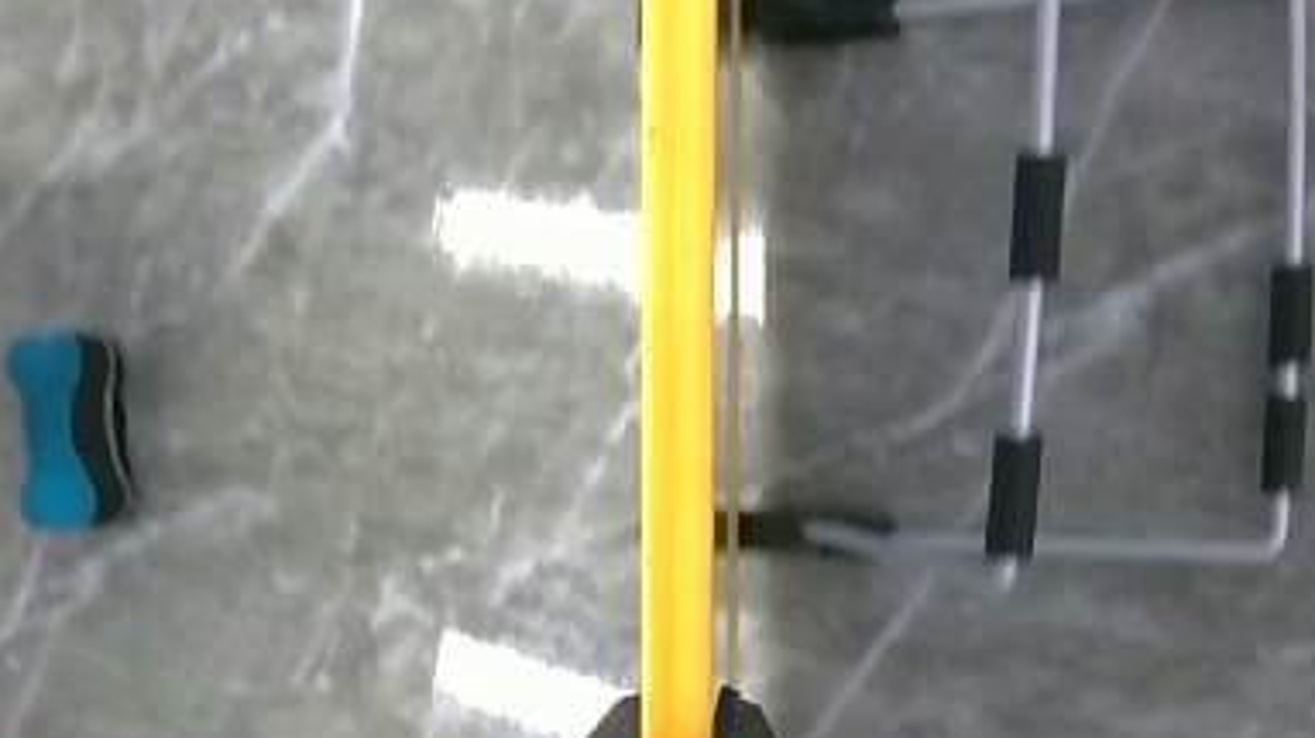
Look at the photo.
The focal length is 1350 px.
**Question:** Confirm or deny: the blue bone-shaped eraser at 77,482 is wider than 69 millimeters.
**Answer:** nope

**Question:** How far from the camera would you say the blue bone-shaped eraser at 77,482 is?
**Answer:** 18.8 inches from the camera.

